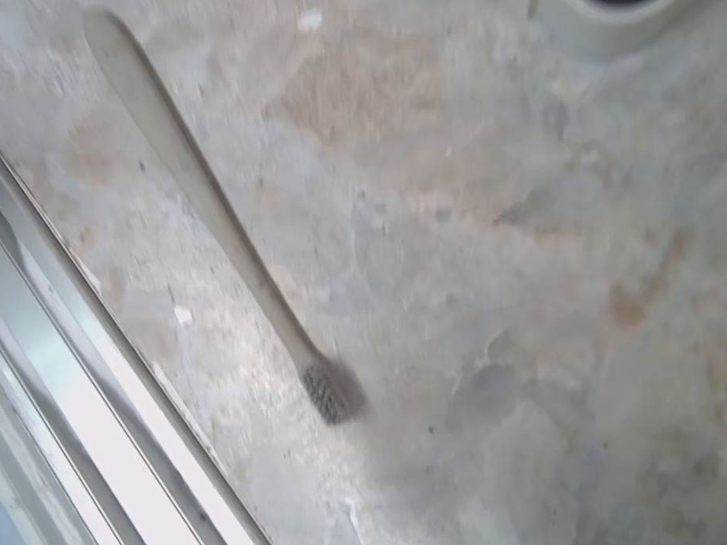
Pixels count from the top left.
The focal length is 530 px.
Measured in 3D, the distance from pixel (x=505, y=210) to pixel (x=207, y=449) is 13.5 cm.
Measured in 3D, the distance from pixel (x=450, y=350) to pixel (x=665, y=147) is 8.2 cm.
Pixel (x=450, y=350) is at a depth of 18.1 cm.
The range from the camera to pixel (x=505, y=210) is 18.2 cm.
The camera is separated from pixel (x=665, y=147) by 17.4 cm.
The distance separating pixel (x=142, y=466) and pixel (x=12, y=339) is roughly 8.7 cm.
